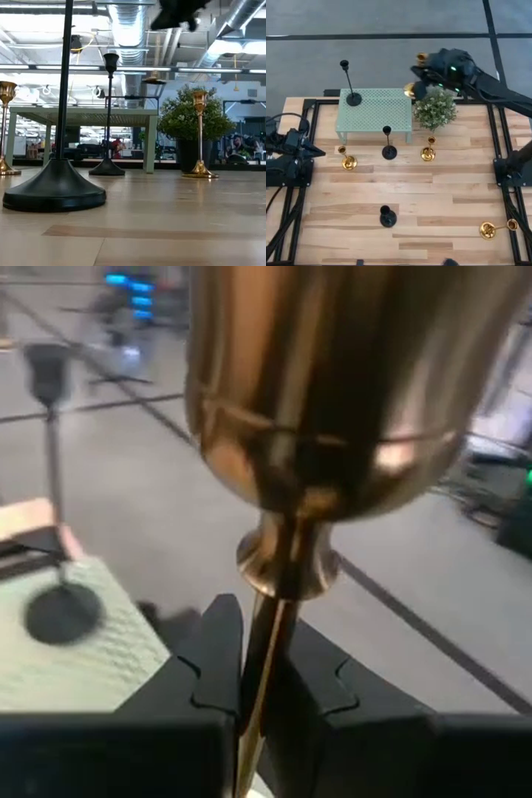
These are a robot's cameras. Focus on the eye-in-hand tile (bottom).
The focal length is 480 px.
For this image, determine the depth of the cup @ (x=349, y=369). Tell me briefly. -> I'd estimate 5.4 centimetres.
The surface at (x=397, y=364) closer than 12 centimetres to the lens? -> Yes
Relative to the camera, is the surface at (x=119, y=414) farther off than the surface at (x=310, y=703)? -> Yes
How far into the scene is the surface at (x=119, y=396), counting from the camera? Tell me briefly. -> Close to 313.3 centimetres.
